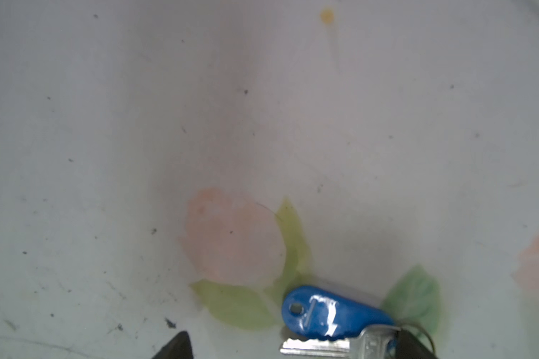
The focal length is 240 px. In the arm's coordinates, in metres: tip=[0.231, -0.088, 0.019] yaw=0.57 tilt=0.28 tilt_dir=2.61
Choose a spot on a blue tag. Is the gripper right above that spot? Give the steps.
Blue tag: at (322, 316)
Spot straight below the gripper: (293, 326)
Offset right in the picture ≈ 0.012 m
Offset up in the picture ≈ 0.005 m
Picture right, in the arm's axes = (cos(yaw), sin(yaw)) = (cos(0.57), sin(0.57)) = (0.842, 0.540)
Picture up, in the arm's axes = (-sin(yaw), cos(yaw)) = (-0.540, 0.842)
Move = offset right × picture right + offset up × picture up = 0.012 × (0.842, 0.540) + 0.005 × (-0.540, 0.842) = (0.007, 0.011) m
New position = tip + move = (0.231, -0.088) + (0.007, 0.011) = (0.238, -0.077) m
Length of the move = √(0.007² + 0.011²) = 0.013 m
Lined up (within 0.02 m)? 0.013 < 0.02, so yes
